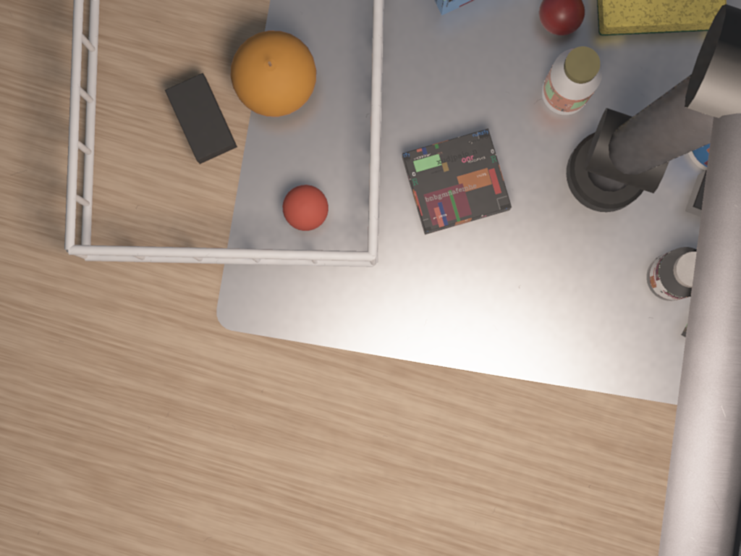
Of the two, point x=661, y=541 and point x=124, y=183, the one nearest the camera is point x=661, y=541.
The picture puts the ball near x=561, y=16 at a depth of 132 cm.
In this image, the depth of the box near x=456, y=181 is roughly 132 cm.
As far as I can tell, point x=608, y=111 is 119 cm from the camera.
The camera is separated from point x=322, y=207 by 131 cm.
